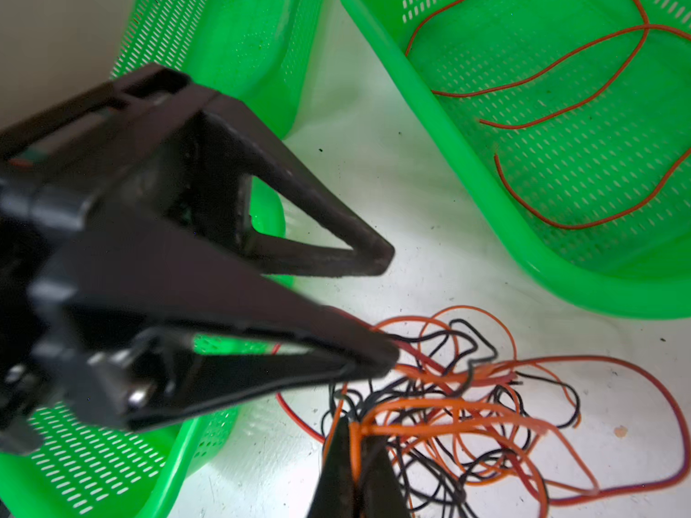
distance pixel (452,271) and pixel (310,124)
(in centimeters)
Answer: About 22.9 centimeters.
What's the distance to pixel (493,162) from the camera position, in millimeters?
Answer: About 274 millimeters.
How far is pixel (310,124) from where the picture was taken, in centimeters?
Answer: About 36.0 centimeters.
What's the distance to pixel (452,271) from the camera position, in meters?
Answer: About 0.262 meters.
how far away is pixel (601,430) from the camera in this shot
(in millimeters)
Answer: About 202 millimeters.
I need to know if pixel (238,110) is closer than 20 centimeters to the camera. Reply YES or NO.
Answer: YES.
